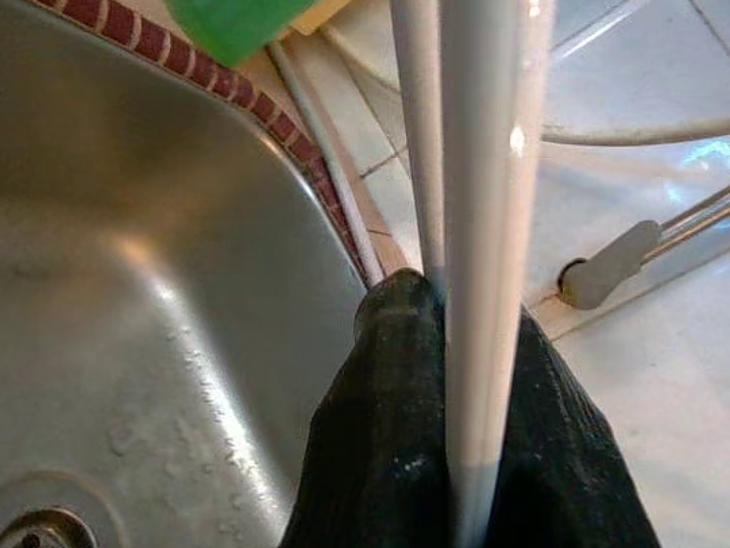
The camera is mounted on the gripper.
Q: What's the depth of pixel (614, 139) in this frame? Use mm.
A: 342 mm
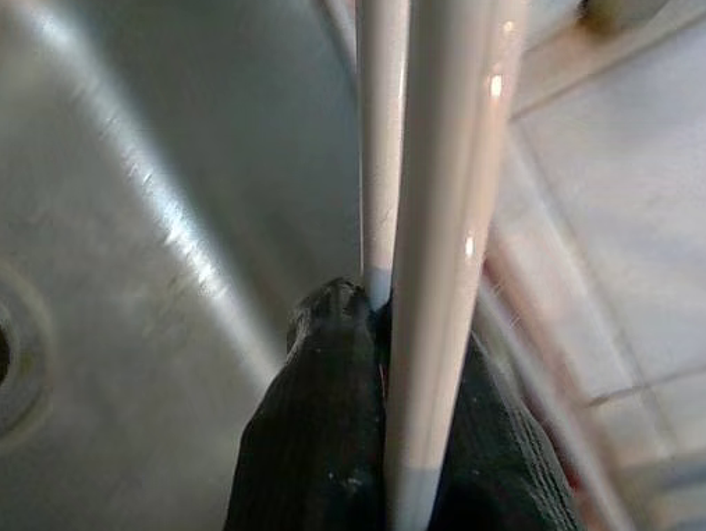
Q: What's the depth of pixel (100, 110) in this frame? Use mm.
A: 305 mm
